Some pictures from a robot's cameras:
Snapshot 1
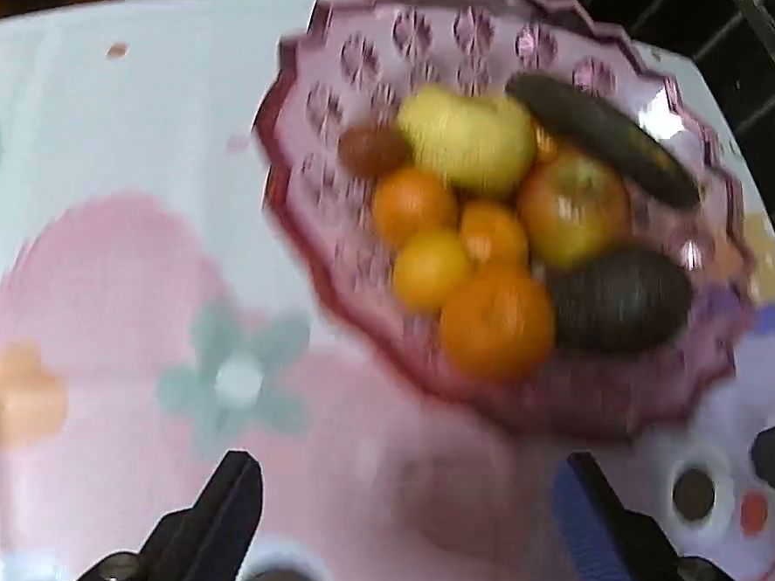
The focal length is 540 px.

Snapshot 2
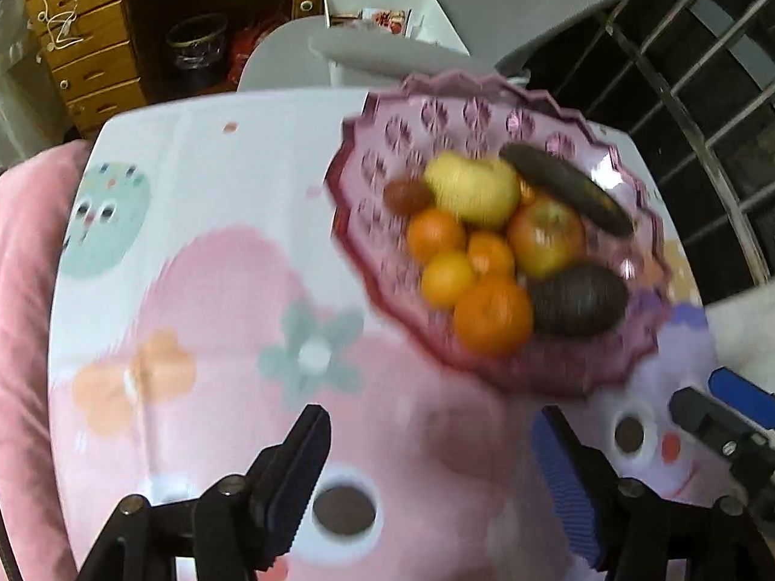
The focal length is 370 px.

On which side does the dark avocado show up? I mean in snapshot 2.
Right.
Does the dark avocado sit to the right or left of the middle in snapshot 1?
Right.
